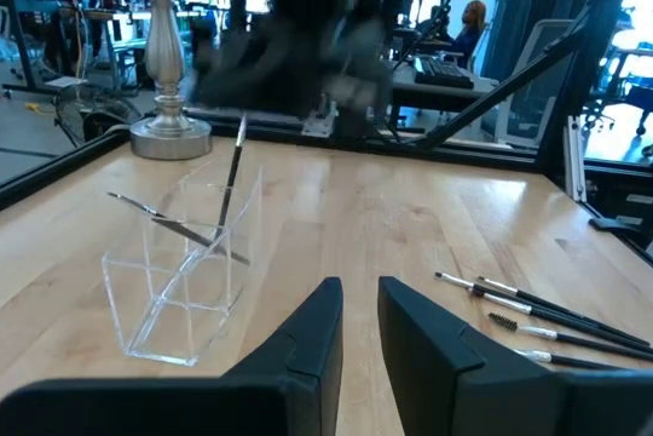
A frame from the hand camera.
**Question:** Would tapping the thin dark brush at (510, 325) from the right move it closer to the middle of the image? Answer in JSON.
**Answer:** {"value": "yes"}

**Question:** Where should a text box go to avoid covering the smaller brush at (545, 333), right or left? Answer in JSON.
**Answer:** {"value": "left"}

